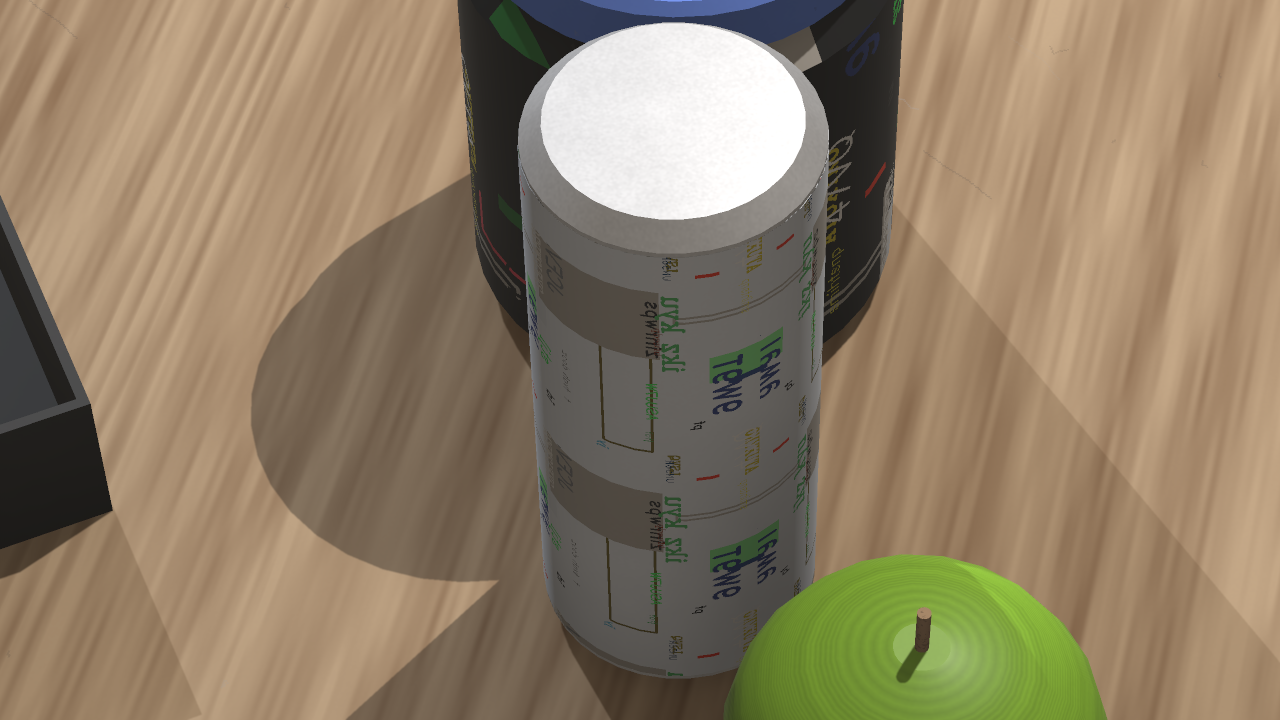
1. From where the camera is, is point (479, 128) the more distant one compared to point (618, 305)? Reply YES or NO.
YES.
2. What's the depth to the can at (675, 339)? In millimeters, please. Leave out the unit.
649
3. is the camera less than 1000 millimeters away from point (499, 163)
Reply YES or NO.
YES.
4. Looking at this photo, what's the depth of point (425, 376)? In millimeters, please. Leave out the unit.
782
5. Depth reading at point (434, 629)? In millimeters, please. Leave out the unit.
743
6. From where this photo was taken, how far away is point (1025, 615)? In millimeters, please. Leave out the unit.
672
